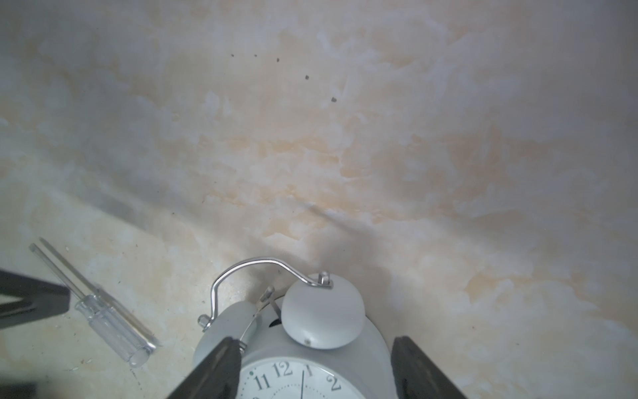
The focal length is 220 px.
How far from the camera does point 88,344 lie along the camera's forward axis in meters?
0.217

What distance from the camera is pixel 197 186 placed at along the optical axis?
0.175 metres

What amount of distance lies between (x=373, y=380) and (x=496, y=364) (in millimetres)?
98

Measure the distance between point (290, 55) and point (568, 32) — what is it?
6.20 inches

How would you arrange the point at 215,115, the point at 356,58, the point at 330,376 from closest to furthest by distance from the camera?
the point at 330,376
the point at 356,58
the point at 215,115

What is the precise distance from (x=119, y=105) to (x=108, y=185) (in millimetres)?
63

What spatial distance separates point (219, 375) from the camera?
7.4 centimetres

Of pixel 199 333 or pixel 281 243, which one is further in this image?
pixel 199 333

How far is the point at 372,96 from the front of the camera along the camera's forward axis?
0.144 m

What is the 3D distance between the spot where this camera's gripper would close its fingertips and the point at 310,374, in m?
0.026

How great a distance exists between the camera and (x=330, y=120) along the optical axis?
15.0 centimetres

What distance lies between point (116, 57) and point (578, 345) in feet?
1.220

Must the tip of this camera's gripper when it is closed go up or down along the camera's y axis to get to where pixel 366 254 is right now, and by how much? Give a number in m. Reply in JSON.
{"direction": "up", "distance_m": 0.021}

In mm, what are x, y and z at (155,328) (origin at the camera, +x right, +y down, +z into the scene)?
(-144, 99, 199)

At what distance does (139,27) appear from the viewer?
167mm

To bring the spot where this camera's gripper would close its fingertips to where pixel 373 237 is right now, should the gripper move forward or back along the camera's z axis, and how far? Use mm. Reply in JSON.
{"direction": "forward", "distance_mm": 60}

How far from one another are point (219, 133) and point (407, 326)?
0.616 feet

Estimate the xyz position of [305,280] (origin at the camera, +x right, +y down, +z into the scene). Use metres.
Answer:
(-0.006, 0.039, 0.133)

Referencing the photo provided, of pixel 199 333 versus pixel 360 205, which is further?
pixel 199 333

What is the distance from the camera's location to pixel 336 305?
12.2cm

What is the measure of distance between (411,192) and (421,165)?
0.057 ft

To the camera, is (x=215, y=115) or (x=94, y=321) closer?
(x=215, y=115)

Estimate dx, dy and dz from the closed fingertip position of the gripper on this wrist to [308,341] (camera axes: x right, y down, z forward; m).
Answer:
(-0.009, 0.010, 0.016)

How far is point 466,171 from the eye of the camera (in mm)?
139

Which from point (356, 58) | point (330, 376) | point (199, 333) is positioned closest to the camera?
point (330, 376)

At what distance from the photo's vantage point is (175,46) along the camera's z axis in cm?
16.4

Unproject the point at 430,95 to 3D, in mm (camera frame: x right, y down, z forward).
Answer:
(70, -65, 138)
